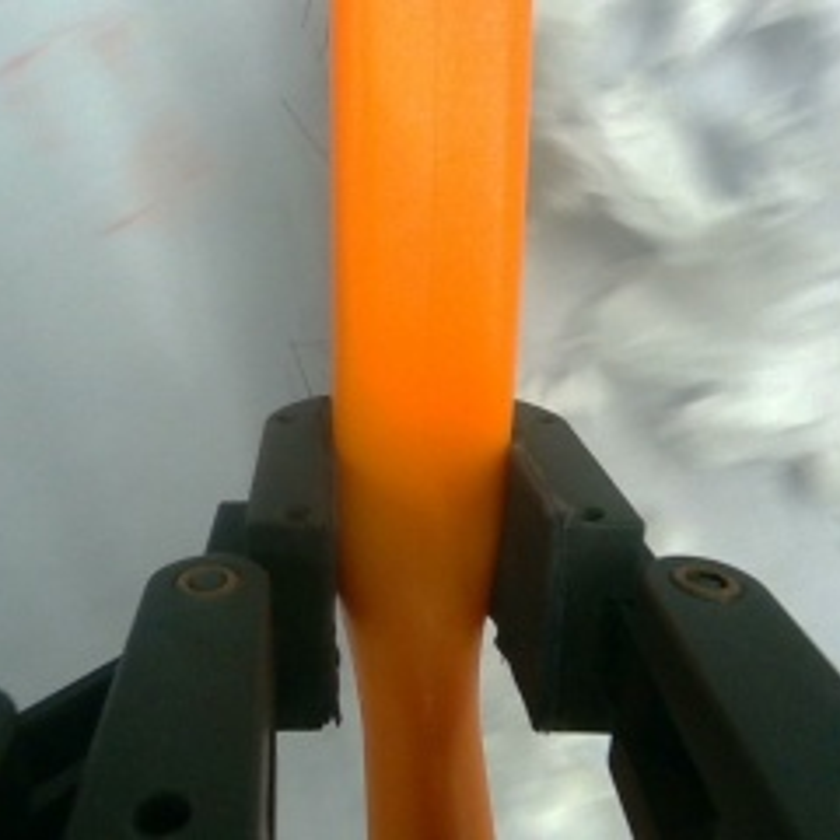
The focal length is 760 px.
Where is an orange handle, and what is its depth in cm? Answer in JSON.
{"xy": [428, 54], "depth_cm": 7.9}
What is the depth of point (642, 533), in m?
0.076
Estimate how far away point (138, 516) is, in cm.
16.3
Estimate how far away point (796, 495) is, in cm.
16.5
